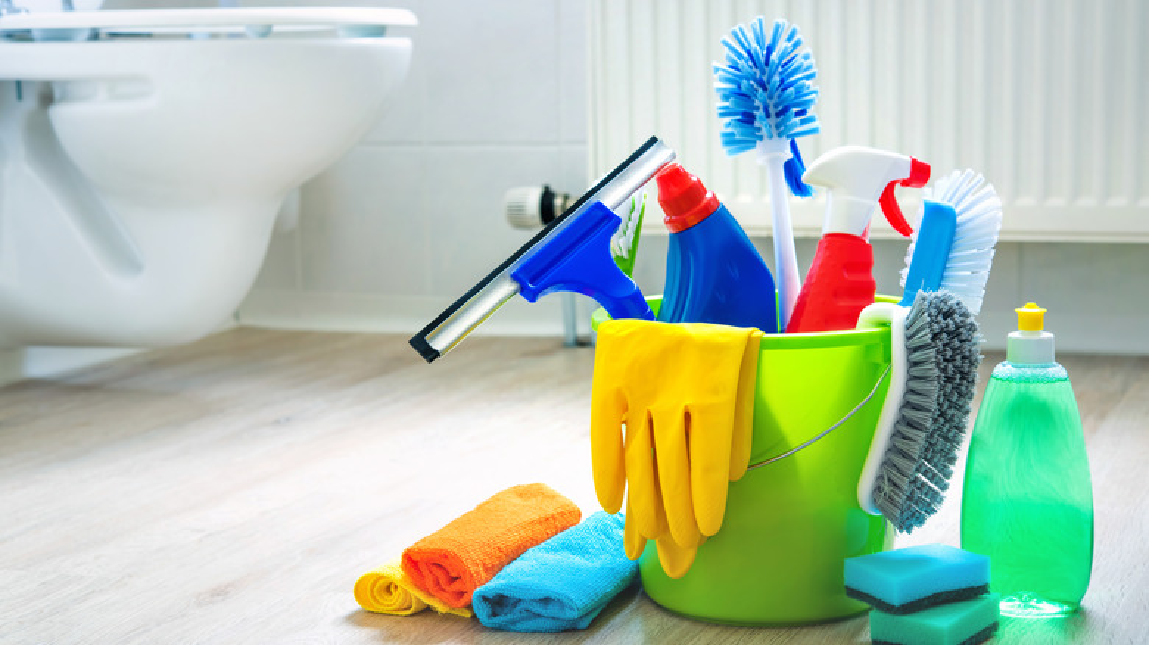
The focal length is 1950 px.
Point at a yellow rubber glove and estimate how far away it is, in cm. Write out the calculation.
Position in the image: (670, 429)
Endpoints: (668, 573), (682, 323)
Apparent span = √((682 - 668)² + (573 - 323)²) = 250 px
Real span ≈ 21.0 cm
Depth = focal length × real span / apparent span = 1950 × 21.0 / 250 = 163.8 cm
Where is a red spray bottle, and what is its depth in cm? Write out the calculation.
Position in the image: (850, 231)
Endpoints: (818, 330), (878, 150)
Apparent span = √((878 - 818)² + (330 - 150)²) = 190 px
Real span ≈ 16.8 cm
Depth = focal length × real span / apparent span = 1950 × 16.8 / 190 = 172.4 cm
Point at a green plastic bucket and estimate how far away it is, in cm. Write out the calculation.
Position in the image: (791, 491)
Endpoints: (741, 623), (853, 332)
Apparent span = √((853 - 741)² + (623 - 332)²) = 312 px
Real span ≈ 26.8 cm
Depth = focal length × real span / apparent span = 1950 × 26.8 / 312 = 167.5 cm
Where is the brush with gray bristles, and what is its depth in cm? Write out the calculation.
Position in the image: (919, 407)
Endpoints: (902, 530), (940, 292)
Apparent span = √((940 - 902)² + (530 - 292)²) = 241 px
Real span ≈ 20.1 cm
Depth = focal length × real span / apparent span = 1950 × 20.1 / 241 = 162.6 cm
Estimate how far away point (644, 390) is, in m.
1.641
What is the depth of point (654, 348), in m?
1.626
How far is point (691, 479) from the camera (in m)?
1.633
